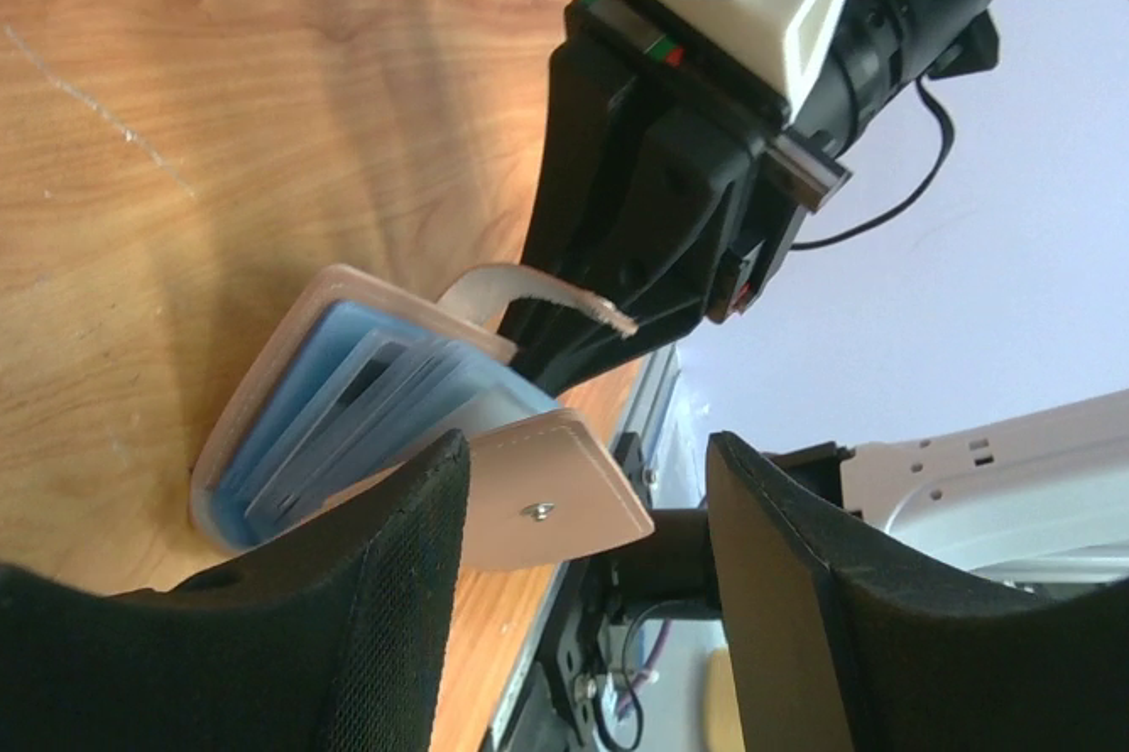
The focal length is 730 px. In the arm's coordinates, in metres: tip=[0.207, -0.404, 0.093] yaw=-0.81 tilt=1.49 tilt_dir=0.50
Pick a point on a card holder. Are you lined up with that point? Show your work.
Card holder: pixel (313, 431)
Going straight down, the gripper lands at: (356, 463)
Offset right in the image ~ -0.009 m
Offset up in the image ~ 0.005 m
Image right, in the arm's axes = (cos(yaw), sin(yaw)) = (cos(-0.81), sin(-0.81)) = (0.689, -0.724)
Image up, in the arm's axes = (-sin(yaw), cos(yaw)) = (0.724, 0.689)
Move = offset right * image right + offset up * image up = -0.009 * (0.689, -0.724) + 0.005 * (0.724, 0.689) = (-0.003, 0.010) m
New position = tip + move = (0.207, -0.404) + (-0.003, 0.010) = (0.204, -0.394) m
Distance to move = sqrt((-0.003)**2 + 0.010**2) = 0.010 m
Lined up (within 0.02 m)? 0.010 < 0.02, so yes
